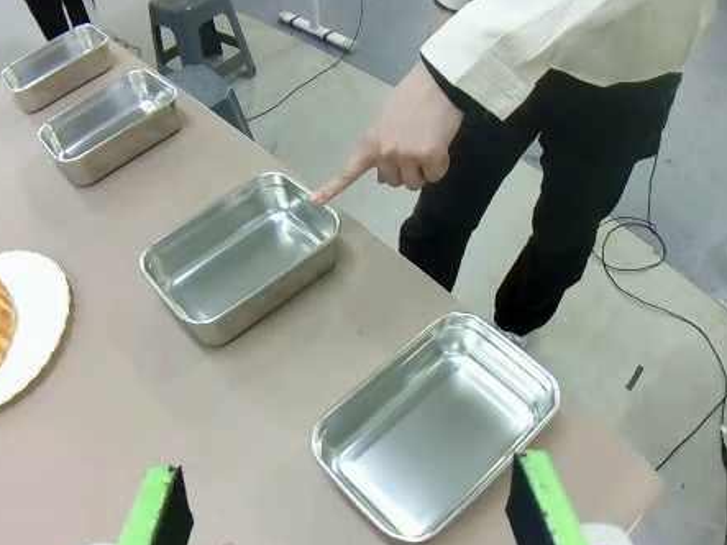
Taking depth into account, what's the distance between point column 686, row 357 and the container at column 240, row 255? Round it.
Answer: roughly 55 inches
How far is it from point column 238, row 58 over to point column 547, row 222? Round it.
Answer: roughly 72 inches
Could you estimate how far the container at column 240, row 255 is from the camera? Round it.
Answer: roughly 25 inches
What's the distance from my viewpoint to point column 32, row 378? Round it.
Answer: roughly 21 inches
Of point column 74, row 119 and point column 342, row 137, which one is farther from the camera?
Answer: point column 342, row 137
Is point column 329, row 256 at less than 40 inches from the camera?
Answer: yes
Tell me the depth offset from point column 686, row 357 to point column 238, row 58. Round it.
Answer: roughly 38 inches
